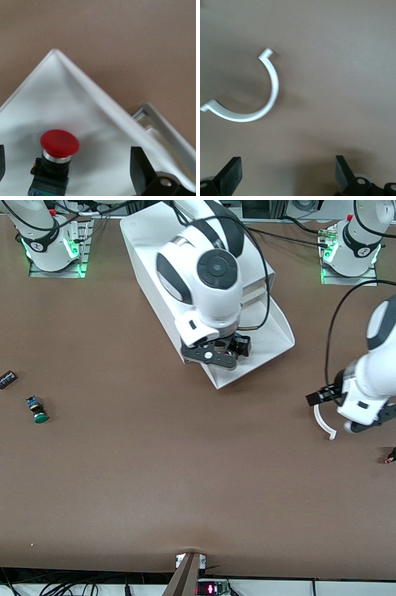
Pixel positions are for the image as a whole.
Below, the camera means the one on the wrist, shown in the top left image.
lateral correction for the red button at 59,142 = left
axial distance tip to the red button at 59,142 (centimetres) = 4
